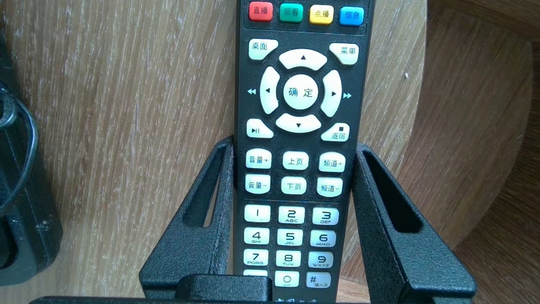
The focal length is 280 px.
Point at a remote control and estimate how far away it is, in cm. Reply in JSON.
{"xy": [302, 43], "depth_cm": 10.2}
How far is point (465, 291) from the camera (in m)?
0.065
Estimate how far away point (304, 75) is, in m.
0.104
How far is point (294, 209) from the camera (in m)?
0.119
